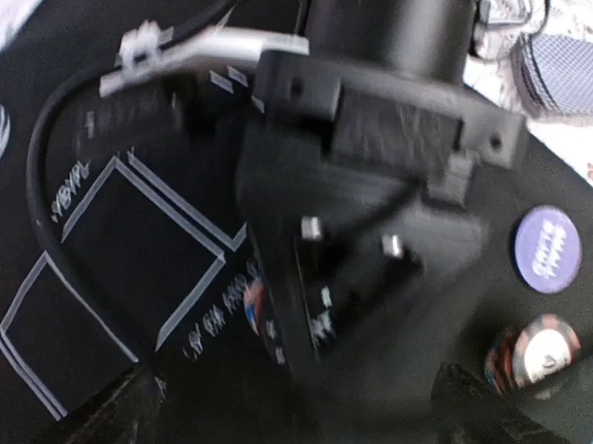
[request] What's the depth to the spot at pixel [119, 37] in cm?
[reply] around 21.7 cm
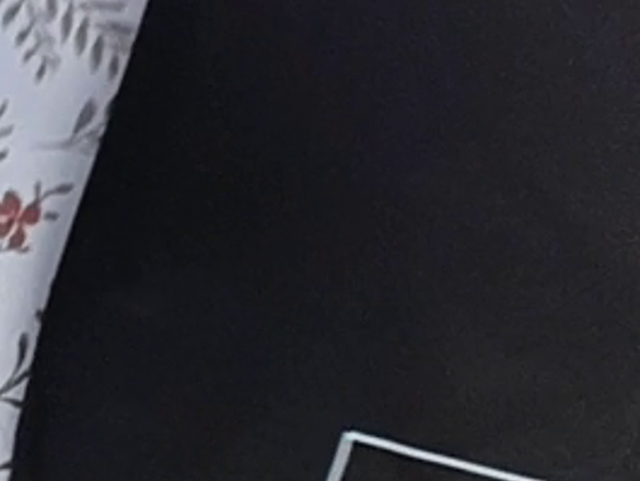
[request] What's the depth to the spot at pixel [158, 32] in cm?
[reply] around 18.4 cm
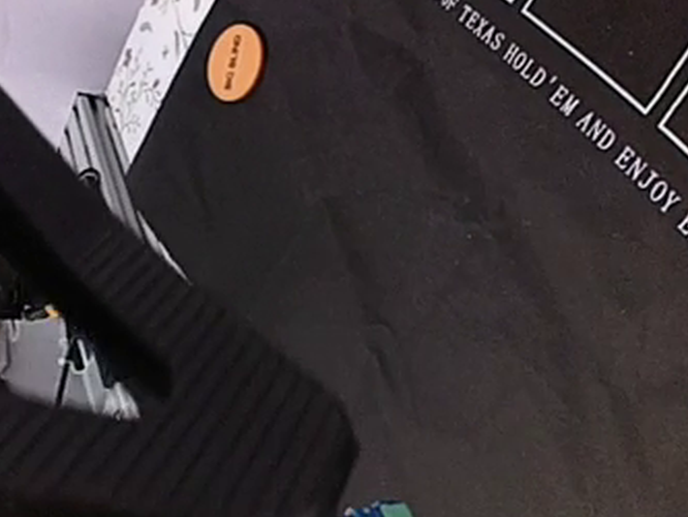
[request] What's the depth to the spot at pixel [465, 158] in cm?
[reply] around 28.2 cm
